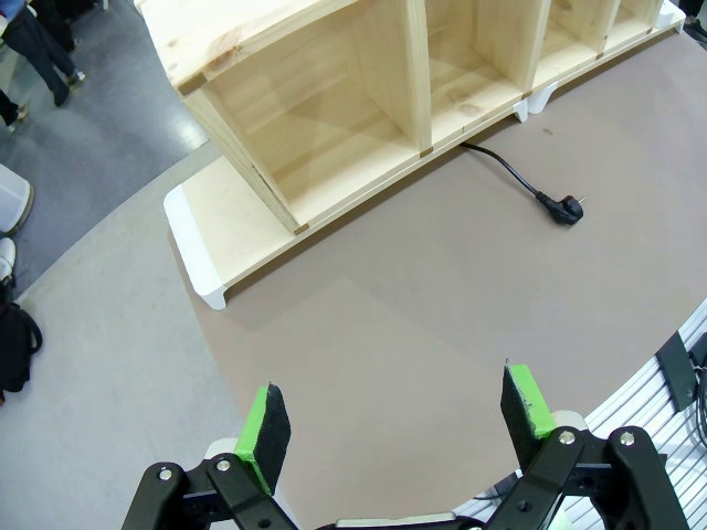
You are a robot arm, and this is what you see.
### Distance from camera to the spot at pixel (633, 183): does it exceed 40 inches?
no

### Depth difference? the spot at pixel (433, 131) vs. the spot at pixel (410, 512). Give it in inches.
The spot at pixel (433, 131) is farther by 2.8 inches.

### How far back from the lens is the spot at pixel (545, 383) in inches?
Somewhere near 17.7 inches.

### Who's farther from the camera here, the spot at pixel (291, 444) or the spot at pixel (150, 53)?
My answer is the spot at pixel (150, 53).

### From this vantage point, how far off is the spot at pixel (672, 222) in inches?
Estimated at 18.5 inches.

